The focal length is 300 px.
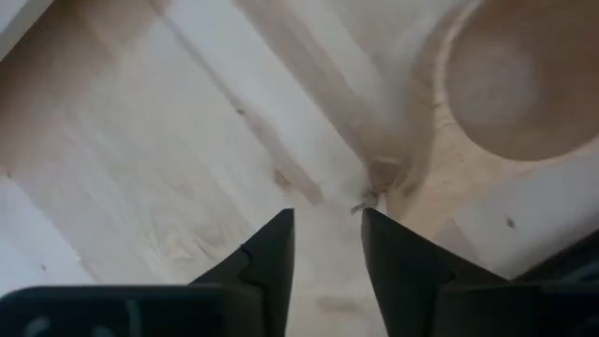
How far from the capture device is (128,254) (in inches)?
10.10

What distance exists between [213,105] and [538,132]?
0.22 metres

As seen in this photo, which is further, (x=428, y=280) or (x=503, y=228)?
(x=503, y=228)

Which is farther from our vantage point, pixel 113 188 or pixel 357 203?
pixel 113 188

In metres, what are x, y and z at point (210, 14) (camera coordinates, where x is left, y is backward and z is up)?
(0.066, -0.218, 0.114)

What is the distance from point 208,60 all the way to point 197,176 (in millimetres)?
88

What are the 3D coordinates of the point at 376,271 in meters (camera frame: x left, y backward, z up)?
(-0.023, -0.093, -0.031)

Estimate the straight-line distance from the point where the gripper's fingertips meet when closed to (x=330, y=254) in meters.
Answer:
0.13

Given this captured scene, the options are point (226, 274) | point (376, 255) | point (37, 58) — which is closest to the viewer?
point (226, 274)

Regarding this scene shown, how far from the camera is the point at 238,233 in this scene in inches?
9.52

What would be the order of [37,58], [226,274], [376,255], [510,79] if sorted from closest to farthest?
[226,274], [376,255], [510,79], [37,58]

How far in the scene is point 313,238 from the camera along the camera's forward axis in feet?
0.77

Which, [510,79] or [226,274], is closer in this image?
[226,274]

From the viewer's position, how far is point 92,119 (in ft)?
0.79

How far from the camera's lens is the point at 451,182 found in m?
0.16

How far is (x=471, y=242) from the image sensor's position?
0.723ft

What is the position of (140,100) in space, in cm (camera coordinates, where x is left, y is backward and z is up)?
(12.5, -23.4, 5.5)

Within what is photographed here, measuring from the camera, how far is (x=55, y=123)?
0.804ft

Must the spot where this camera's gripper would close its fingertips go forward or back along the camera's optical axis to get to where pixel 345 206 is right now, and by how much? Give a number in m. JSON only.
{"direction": "forward", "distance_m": 0.118}

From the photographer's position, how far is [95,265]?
26.2 cm

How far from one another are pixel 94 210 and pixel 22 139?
0.271 feet

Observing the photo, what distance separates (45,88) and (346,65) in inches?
9.44

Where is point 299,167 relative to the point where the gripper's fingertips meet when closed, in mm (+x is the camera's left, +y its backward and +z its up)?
(12, -118, 22)

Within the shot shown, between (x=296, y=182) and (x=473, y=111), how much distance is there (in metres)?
0.13

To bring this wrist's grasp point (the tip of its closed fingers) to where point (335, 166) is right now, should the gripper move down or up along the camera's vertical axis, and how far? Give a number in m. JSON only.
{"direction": "up", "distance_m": 0.023}

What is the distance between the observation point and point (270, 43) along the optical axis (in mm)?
216

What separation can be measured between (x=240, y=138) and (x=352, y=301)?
0.509 ft
